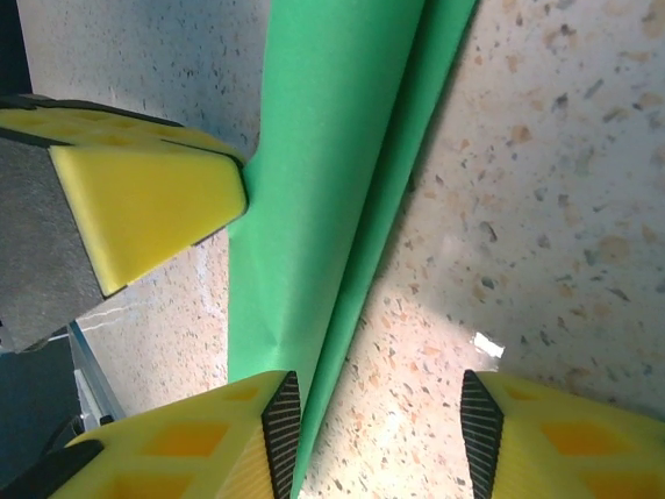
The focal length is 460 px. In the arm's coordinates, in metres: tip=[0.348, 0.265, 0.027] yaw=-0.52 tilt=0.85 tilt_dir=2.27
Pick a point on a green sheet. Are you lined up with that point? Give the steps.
Green sheet: pixel (367, 21)
Going straight down, the gripper lands at: (439, 362)
Offset right in the picture ≈ -0.002 m
Offset up in the picture ≈ 0.072 m
Picture right, in the arm's axes = (cos(yaw), sin(yaw)) = (cos(-0.52), sin(-0.52)) = (0.868, -0.497)
Picture up, in the arm's axes = (-sin(yaw), cos(yaw)) = (0.497, 0.868)
Move = offset right × picture right + offset up × picture up = -0.002 × (0.868, -0.497) + 0.072 × (0.497, 0.868) = (0.034, 0.063) m
New position = tip + move = (0.348, 0.265) + (0.034, 0.063) = (0.382, 0.328) m
Distance to move = √(0.034² + 0.063²) = 0.072 m
Lined up (within 0.02 m)? 0.072 ≥ 0.02, so no
